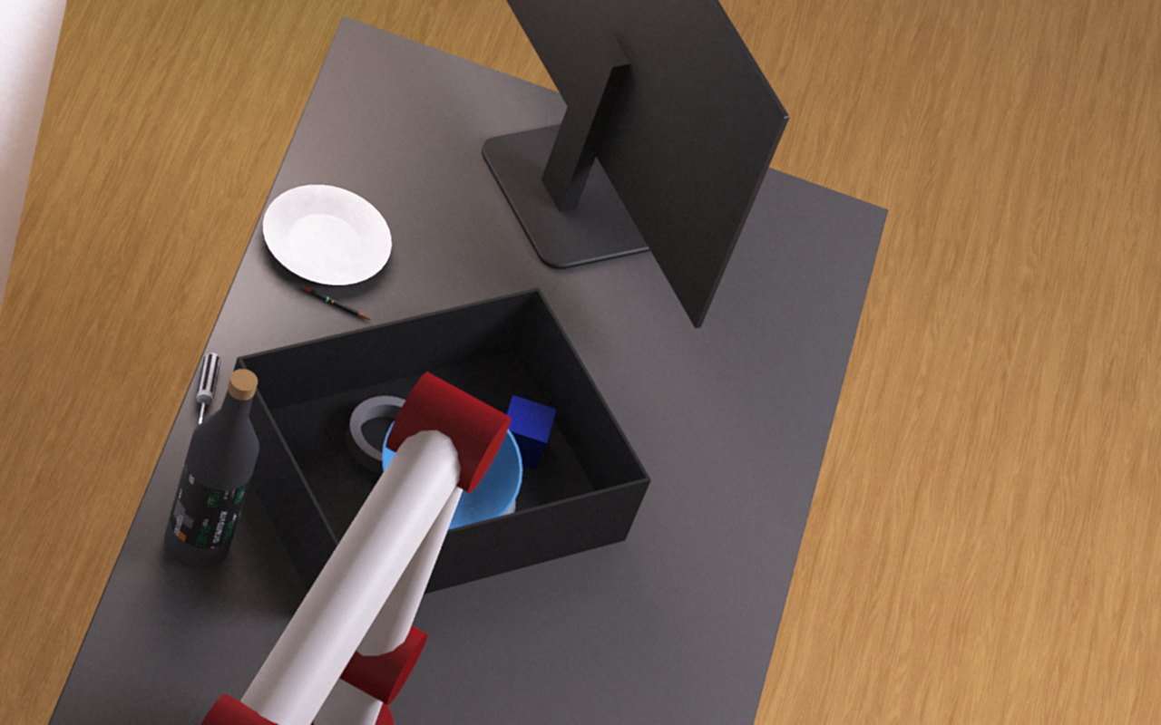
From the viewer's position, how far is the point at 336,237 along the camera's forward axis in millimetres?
4881

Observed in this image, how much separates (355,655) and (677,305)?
88.2cm

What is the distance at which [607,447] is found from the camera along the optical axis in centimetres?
467.9

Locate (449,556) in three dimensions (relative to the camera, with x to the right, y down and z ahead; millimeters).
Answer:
(-150, 222, 4532)

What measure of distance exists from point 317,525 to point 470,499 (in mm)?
225

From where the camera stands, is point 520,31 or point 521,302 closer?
point 521,302

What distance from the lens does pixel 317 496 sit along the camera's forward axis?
462.3cm

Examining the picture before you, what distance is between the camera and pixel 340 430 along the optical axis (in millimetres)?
4693

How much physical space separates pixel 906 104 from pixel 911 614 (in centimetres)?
107.0

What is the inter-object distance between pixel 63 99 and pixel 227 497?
1.917 meters

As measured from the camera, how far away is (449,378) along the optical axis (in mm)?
4785

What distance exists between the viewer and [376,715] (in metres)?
4.367

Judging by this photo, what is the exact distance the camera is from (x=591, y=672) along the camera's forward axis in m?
4.564

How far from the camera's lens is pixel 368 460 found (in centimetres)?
465.7

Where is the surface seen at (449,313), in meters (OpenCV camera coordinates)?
(-0.155, -0.059, 4.700)

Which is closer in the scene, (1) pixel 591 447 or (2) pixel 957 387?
(1) pixel 591 447

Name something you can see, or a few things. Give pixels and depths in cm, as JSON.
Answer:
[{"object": "block", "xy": [530, 429], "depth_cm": 469.5}, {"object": "pencil", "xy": [334, 303], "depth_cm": 481.2}]

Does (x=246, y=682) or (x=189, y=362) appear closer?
(x=246, y=682)
